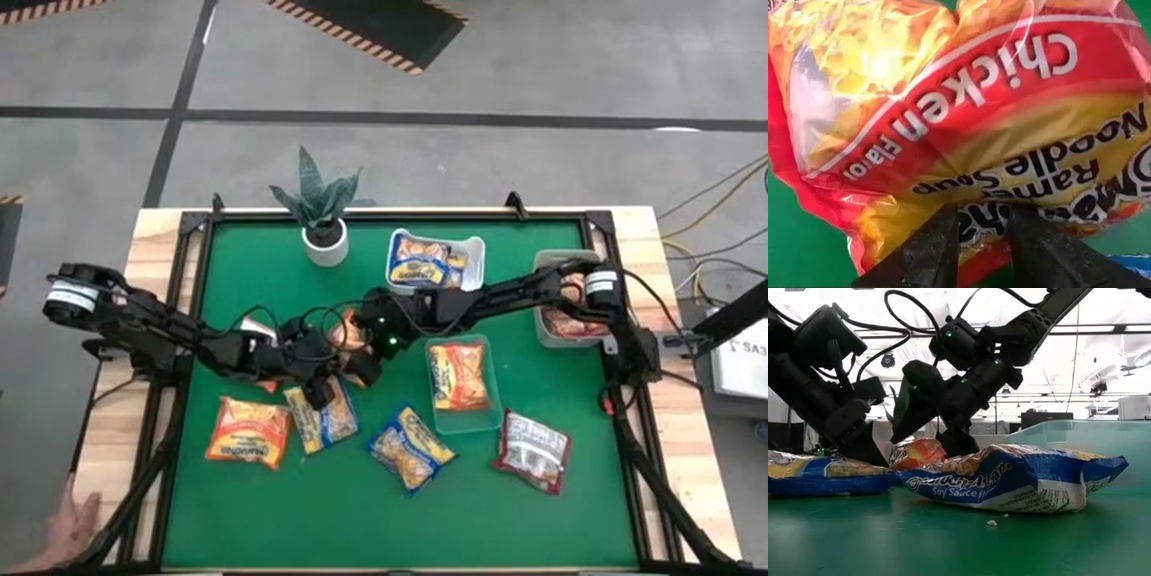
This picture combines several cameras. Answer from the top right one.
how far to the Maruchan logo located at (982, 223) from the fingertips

about 1.1 centimeters

